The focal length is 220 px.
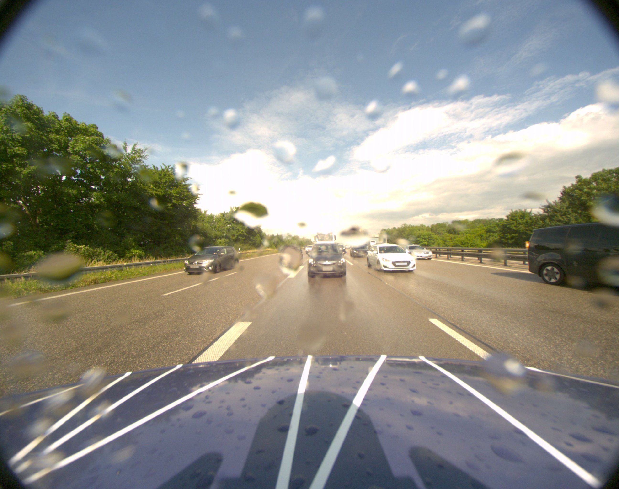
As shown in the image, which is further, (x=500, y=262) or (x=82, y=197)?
(x=500, y=262)

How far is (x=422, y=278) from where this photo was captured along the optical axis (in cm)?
986

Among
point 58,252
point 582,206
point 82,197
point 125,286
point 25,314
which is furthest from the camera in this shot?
point 582,206

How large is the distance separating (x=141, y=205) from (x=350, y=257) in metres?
19.6

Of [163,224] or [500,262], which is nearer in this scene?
[500,262]

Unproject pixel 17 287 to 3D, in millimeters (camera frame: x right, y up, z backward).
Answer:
(-10433, -1457, -7731)

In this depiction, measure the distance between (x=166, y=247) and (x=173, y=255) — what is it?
45.2 inches

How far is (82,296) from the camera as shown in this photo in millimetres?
7883

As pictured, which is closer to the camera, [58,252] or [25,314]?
[25,314]

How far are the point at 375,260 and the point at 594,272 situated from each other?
7511 millimetres

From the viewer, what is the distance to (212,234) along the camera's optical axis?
91.2 feet

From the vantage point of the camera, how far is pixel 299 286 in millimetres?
8832

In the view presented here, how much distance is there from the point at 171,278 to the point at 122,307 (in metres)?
6.32

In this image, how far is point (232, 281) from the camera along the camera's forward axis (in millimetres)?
10129

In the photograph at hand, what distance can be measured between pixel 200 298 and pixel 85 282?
688 centimetres

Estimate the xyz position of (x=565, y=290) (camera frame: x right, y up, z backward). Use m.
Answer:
(7.87, -1.36, -6.71)

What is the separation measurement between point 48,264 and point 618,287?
22009mm

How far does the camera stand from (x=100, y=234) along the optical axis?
17432mm

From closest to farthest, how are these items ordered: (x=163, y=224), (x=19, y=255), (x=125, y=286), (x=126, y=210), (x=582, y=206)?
(x=125, y=286) → (x=19, y=255) → (x=126, y=210) → (x=163, y=224) → (x=582, y=206)

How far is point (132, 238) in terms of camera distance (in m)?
16.6

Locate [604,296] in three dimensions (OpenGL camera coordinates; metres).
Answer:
(8.10, -1.37, -5.99)

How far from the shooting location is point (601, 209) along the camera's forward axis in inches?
1183

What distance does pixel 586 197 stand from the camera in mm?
32927
